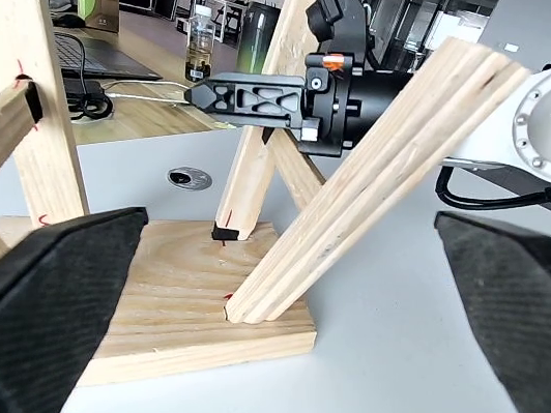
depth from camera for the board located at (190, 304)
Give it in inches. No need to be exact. 10in
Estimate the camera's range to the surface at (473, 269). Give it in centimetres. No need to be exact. 8cm
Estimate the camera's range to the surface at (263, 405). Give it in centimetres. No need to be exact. 22cm
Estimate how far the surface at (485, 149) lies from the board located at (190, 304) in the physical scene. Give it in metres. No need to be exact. 0.23m
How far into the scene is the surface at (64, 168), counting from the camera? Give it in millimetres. 174mm
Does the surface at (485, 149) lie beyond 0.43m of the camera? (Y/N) N
